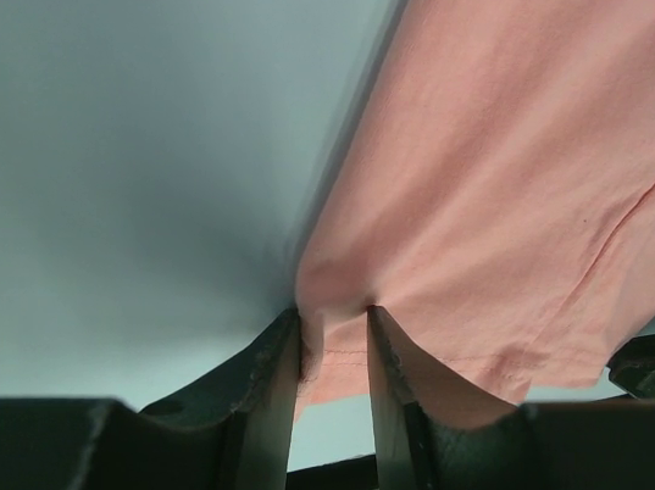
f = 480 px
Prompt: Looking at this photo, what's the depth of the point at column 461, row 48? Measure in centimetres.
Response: 11 cm

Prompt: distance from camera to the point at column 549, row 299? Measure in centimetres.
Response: 19 cm

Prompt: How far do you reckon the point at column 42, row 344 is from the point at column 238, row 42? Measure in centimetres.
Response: 9 cm

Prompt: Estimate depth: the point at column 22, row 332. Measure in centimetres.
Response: 11 cm

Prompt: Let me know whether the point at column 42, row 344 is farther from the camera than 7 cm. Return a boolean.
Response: true

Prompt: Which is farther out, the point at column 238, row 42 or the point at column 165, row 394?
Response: the point at column 165, row 394

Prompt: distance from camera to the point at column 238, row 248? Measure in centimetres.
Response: 13 cm

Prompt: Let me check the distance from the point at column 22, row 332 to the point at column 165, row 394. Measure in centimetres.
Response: 5 cm

